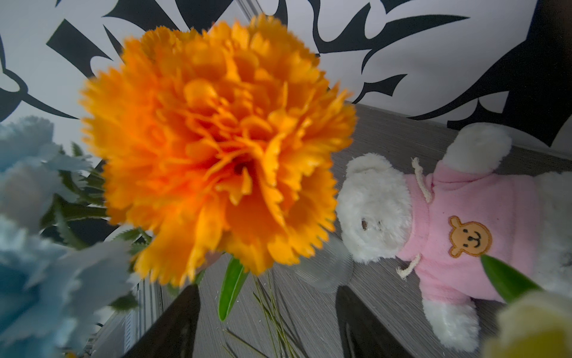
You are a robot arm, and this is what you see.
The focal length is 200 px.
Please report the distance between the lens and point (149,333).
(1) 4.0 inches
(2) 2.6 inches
2
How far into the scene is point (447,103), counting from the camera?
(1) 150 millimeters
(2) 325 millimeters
2
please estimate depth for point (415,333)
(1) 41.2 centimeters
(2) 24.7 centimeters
2
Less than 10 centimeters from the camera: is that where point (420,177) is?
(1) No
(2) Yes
1
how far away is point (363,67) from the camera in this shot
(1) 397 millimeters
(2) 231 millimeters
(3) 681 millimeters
1
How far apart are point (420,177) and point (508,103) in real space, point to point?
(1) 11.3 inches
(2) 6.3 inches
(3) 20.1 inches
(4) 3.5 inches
2
